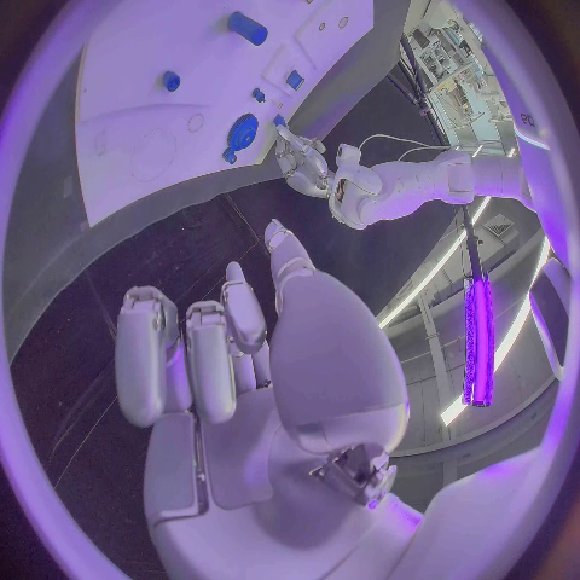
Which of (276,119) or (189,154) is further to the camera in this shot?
(276,119)

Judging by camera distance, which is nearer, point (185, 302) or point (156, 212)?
point (156, 212)

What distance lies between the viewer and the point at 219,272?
33.21 inches

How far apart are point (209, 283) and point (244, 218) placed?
443 millimetres

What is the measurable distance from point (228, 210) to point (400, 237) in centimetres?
119.4

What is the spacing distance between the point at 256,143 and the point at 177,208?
0.671ft

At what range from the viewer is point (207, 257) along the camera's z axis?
79.5 centimetres

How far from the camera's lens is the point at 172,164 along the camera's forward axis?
17.2cm

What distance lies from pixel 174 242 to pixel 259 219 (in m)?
0.55

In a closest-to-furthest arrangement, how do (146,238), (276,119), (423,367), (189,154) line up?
(189,154) < (276,119) < (146,238) < (423,367)

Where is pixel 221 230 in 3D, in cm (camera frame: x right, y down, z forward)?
(-36.0, -27.4, 87.7)

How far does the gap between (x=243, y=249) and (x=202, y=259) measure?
0.28m

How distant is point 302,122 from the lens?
36.4 centimetres

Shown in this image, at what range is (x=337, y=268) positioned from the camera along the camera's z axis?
1124 millimetres

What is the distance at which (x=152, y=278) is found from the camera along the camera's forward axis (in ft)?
1.93

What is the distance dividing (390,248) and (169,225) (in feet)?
4.54

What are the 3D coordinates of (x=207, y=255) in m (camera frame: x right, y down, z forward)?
(-0.405, -0.143, 0.796)

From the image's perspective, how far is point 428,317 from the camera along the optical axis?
2.00 m

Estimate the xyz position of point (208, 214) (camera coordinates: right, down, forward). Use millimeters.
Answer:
(-423, -336, 817)

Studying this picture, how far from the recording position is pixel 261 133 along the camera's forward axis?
0.29 m

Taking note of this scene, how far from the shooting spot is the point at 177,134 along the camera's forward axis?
0.461ft

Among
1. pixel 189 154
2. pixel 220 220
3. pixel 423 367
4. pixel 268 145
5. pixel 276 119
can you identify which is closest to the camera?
pixel 189 154

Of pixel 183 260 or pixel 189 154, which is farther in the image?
pixel 183 260
